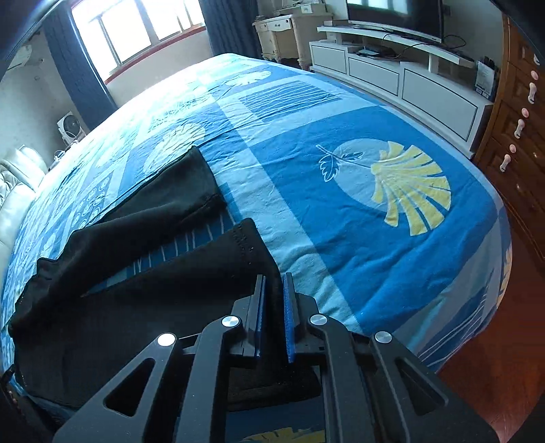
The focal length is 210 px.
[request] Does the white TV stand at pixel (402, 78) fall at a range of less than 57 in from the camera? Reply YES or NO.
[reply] YES.
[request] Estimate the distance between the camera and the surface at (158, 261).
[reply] Approximately 7.1 in.
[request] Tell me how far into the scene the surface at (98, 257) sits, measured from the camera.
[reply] Approximately 6.9 in.
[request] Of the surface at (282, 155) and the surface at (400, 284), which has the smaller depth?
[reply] The surface at (400, 284).
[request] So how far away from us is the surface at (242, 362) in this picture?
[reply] Approximately 2.5 in.
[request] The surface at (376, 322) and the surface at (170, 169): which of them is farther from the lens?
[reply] The surface at (170, 169).
